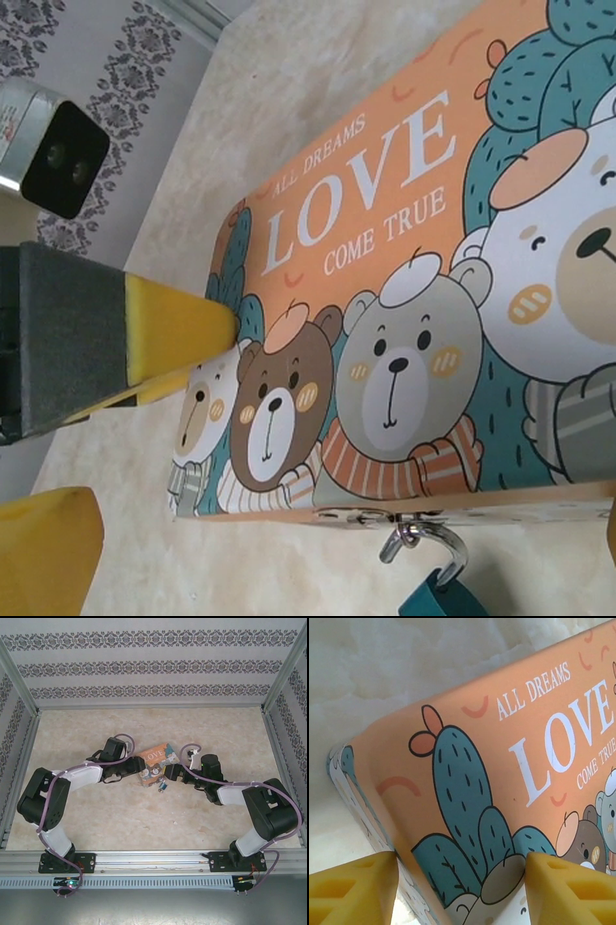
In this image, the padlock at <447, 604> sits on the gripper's right.
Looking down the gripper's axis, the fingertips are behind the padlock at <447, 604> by 0.026 meters.
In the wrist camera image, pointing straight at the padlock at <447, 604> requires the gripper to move down.
